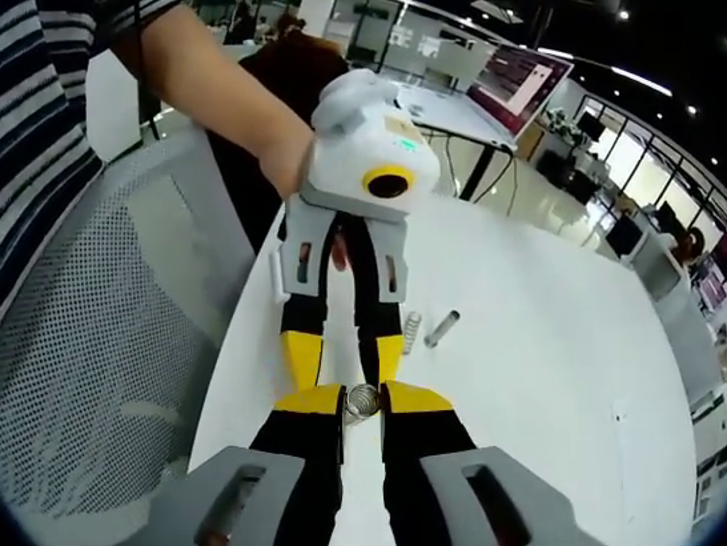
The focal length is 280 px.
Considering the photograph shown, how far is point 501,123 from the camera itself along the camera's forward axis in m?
0.526

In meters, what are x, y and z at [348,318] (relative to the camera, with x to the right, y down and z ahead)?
(-0.016, 0.050, 0.304)

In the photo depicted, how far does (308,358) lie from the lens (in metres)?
0.151

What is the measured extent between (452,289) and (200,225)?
32.2 cm

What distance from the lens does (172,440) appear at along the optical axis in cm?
17.8

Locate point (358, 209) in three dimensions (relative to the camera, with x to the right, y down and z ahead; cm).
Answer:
(-0.3, -3.9, 17.0)

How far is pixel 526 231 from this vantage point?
0.586 metres

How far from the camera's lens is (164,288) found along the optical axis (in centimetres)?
19.9

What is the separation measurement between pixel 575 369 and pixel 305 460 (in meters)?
0.459

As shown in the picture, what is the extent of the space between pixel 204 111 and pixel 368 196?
0.167m

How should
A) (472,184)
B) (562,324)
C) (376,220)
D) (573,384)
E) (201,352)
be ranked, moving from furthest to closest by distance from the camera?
(472,184)
(562,324)
(573,384)
(201,352)
(376,220)

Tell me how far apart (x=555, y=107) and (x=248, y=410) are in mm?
5905

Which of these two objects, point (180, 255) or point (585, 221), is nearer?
point (180, 255)

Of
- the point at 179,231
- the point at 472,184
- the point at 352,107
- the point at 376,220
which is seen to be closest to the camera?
the point at 352,107

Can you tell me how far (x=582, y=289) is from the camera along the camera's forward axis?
1.616ft

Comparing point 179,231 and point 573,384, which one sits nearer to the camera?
point 179,231

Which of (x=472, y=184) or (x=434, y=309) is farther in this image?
(x=472, y=184)

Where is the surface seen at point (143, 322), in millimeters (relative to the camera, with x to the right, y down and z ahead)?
(-177, 42, 174)

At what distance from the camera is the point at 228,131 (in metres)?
0.195

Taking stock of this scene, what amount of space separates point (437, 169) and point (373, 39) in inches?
224.06

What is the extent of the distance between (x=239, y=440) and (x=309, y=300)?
0.147 meters

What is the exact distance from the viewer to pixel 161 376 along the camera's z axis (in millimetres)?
187

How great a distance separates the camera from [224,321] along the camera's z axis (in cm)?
27.9
